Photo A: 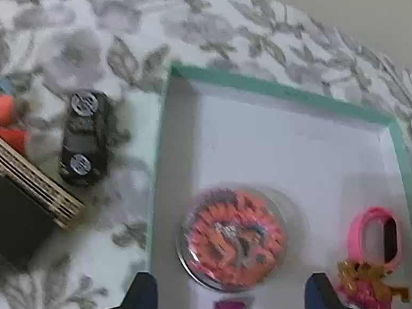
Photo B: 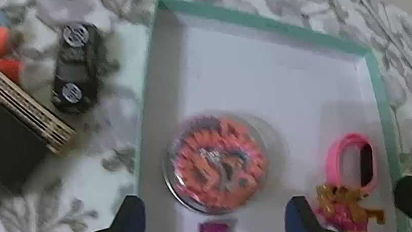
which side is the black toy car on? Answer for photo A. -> left
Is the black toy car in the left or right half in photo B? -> left
